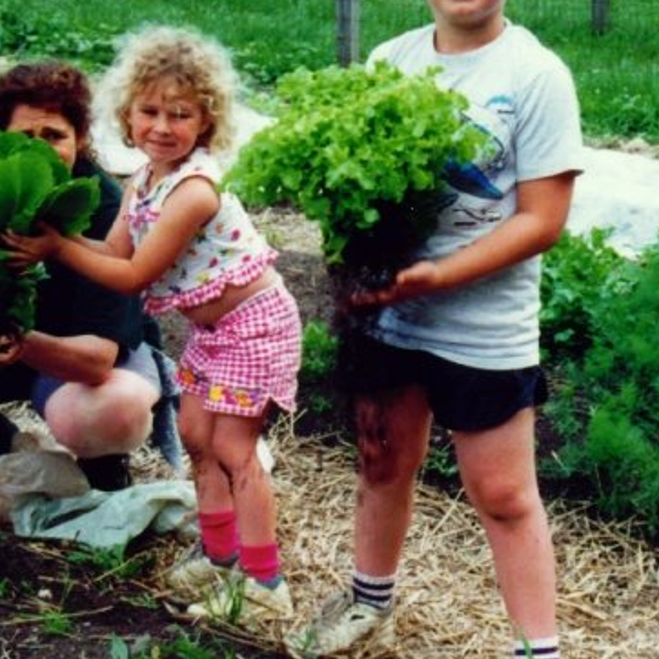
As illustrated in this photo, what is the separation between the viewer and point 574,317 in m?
5.43

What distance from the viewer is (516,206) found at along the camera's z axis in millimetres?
3539

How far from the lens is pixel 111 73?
4111mm

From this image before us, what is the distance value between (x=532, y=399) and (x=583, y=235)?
8.62 ft

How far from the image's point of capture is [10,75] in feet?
14.5

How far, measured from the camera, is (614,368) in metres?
5.18

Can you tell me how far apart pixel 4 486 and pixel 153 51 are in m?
1.34

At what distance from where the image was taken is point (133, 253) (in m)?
4.11

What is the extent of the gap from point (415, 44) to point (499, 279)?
572 millimetres

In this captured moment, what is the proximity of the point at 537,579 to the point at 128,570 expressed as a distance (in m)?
1.21

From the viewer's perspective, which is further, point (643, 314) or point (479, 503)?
point (643, 314)

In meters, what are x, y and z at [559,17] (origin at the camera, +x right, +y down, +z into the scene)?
(1.70, -2.31, 12.43)

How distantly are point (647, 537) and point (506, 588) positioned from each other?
1125 millimetres

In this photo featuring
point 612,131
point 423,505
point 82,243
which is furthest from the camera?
point 612,131

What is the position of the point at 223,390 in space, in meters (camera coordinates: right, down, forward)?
(-0.26, 0.15, 4.08)

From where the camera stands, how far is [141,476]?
5132 mm

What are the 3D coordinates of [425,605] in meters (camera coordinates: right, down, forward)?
(0.25, 0.72, 4.38)

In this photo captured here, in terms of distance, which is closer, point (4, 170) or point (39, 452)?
point (4, 170)

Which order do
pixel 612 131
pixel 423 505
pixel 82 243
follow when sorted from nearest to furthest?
1. pixel 82 243
2. pixel 423 505
3. pixel 612 131

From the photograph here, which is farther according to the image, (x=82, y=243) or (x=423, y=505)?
(x=423, y=505)

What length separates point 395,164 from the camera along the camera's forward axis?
335 centimetres

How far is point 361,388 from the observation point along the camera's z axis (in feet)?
12.2

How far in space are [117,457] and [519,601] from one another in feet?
5.21
